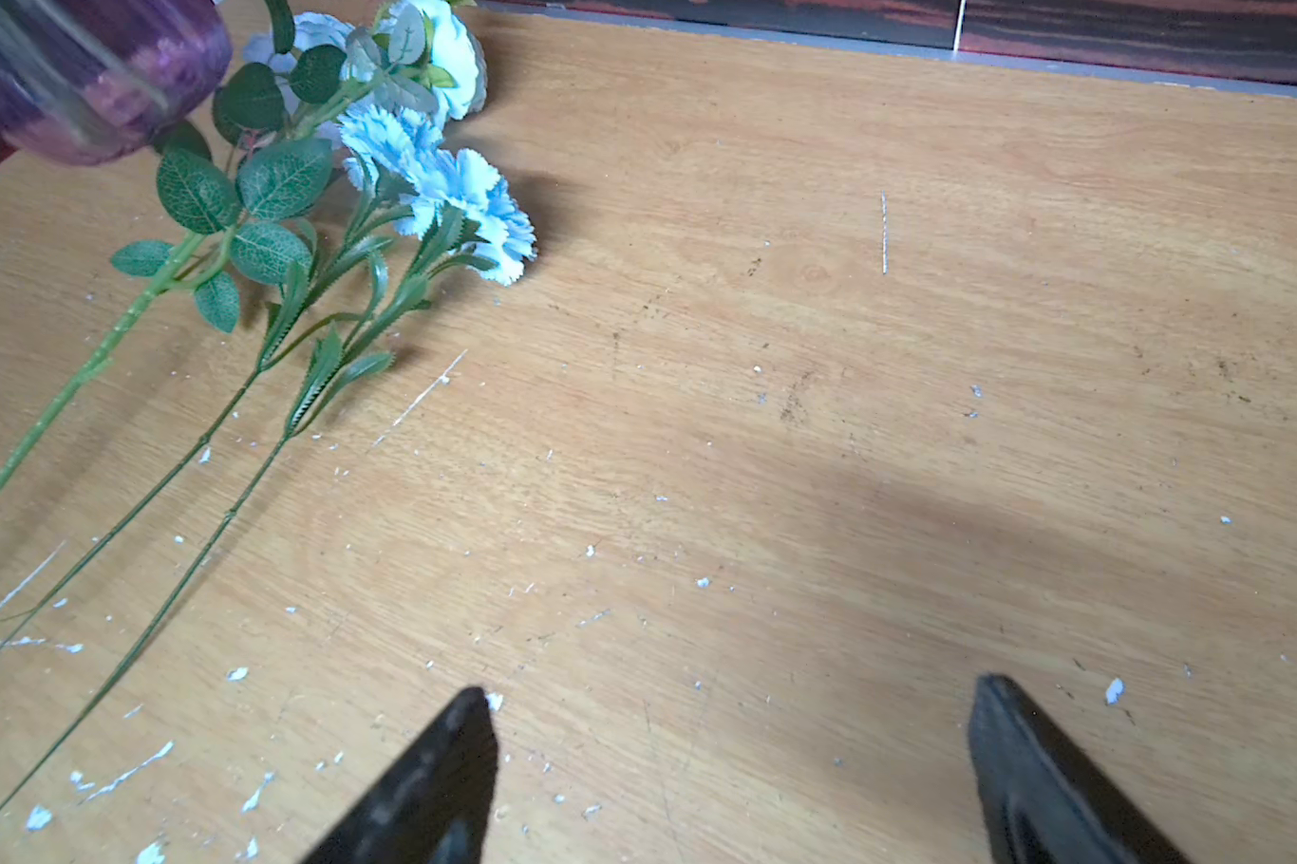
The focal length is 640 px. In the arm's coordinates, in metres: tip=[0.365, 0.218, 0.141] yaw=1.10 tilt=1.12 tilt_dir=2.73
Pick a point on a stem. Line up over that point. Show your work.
Stem: pixel (192, 240)
Going straight down, the gripper lands at: (773, 800)
Gap right in the image ~ -0.289 m
Gap up in the image ~ 0.221 m
Image right, in the arm's axes = (cos(yaw), sin(yaw)) = (cos(1.10), sin(1.10)) = (0.454, 0.891)
Image up, in the arm's axes = (-sin(yaw), cos(yaw)) = (-0.891, 0.454)
Move = gap right * image right + gap up * image up = -0.289 * (0.454, 0.891) + 0.221 * (-0.891, 0.454) = (-0.328, -0.157) m
Target = tip + move = (0.365, 0.218) + (-0.328, -0.157) = (0.037, 0.061) m
Length of the move = sqrt((-0.328)**2 + (-0.157)**2) = 0.364 m
Lined up to begin with (within 0.02 m)? 0.364 >= 0.02, so no
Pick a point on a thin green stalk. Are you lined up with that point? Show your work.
Thin green stalk: pixel (211, 430)
Going straight down, the gripper lands at: (773, 800)
Gap right in the image ~ -0.264 m
Gap up in the image ~ 0.137 m
Image right, in the arm's axes = (cos(yaw), sin(yaw)) = (cos(1.10), sin(1.10)) = (0.454, 0.891)
Image up, in the arm's axes = (-sin(yaw), cos(yaw)) = (-0.891, 0.454)
Move = gap right * image right + gap up * image up = -0.264 * (0.454, 0.891) + 0.137 * (-0.891, 0.454) = (-0.242, -0.173) m
Target = tip + move = (0.365, 0.218) + (-0.242, -0.173) = (0.123, 0.045) m
Length of the move = sqrt((-0.242)**2 + (-0.173)**2) = 0.297 m
Lined up (within 0.02 m)? 0.297 >= 0.02, so no
